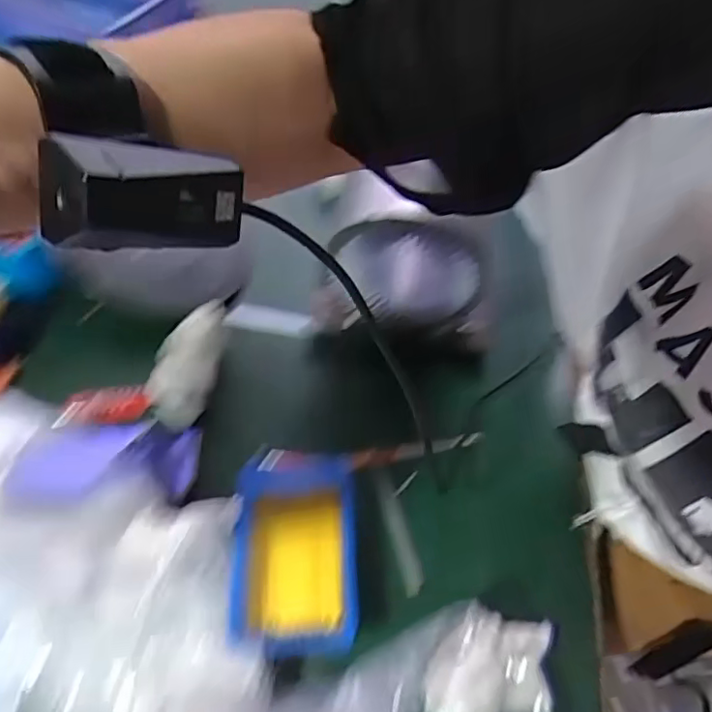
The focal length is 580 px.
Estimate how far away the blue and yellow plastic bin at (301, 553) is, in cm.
49.7
